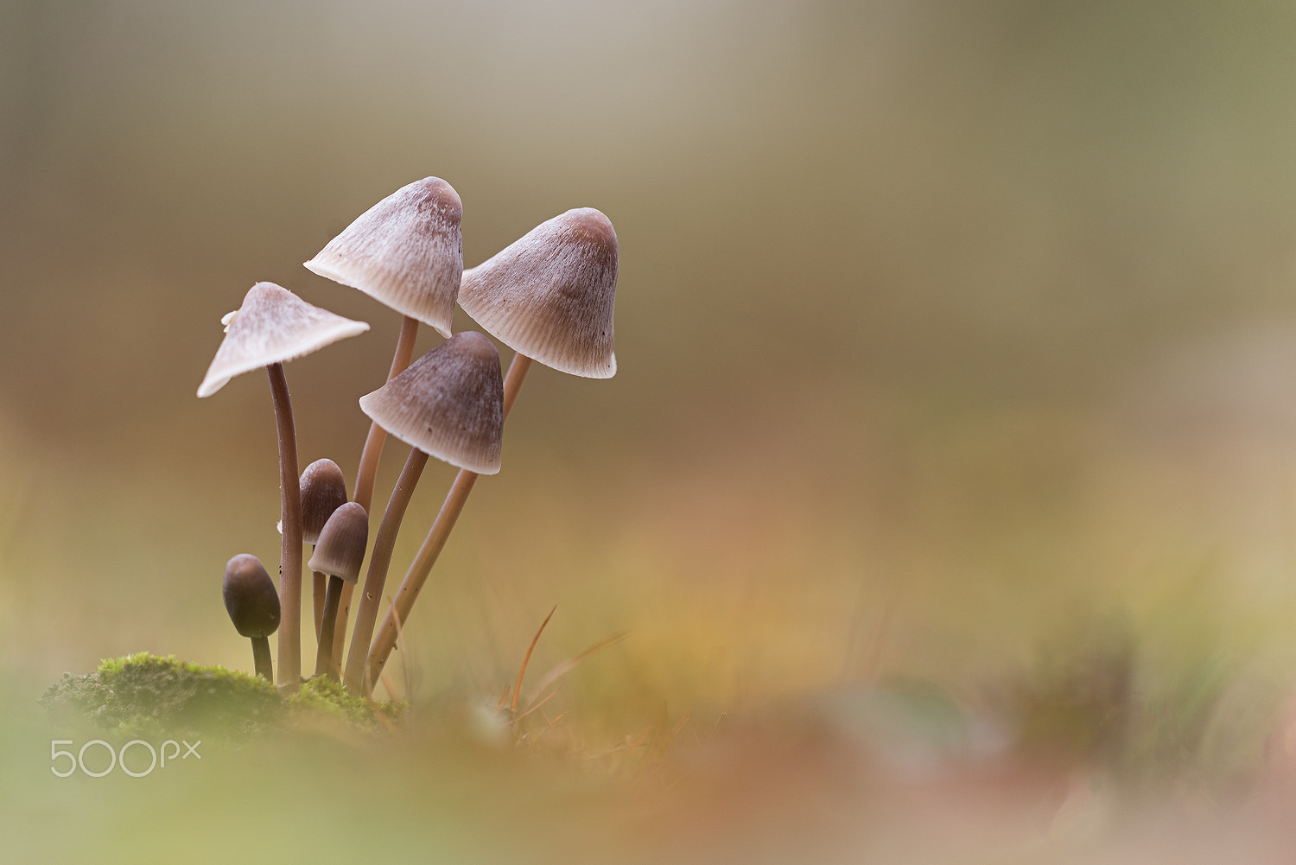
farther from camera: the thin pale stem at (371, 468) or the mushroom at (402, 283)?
the thin pale stem
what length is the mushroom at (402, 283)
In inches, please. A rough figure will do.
approx. 2 inches
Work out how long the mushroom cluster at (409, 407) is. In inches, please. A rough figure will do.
approx. 3 inches
